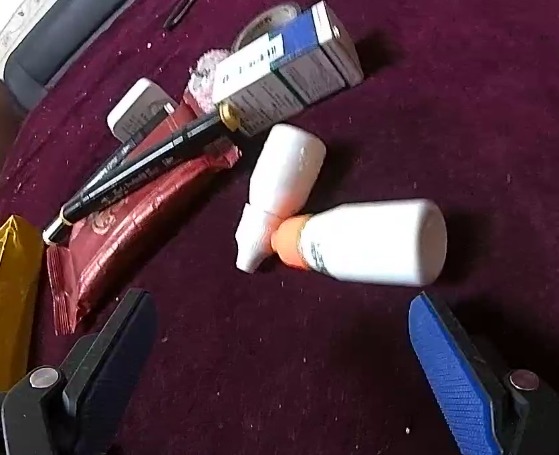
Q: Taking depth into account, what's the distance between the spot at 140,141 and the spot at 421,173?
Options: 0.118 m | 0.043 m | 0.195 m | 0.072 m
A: 0.195 m
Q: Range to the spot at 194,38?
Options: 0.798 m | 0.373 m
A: 0.373 m
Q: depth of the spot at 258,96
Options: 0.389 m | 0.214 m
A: 0.214 m
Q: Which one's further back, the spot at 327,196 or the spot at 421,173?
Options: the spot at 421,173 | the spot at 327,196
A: the spot at 327,196
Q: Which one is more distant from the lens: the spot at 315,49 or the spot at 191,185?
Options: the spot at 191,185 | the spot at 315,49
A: the spot at 191,185
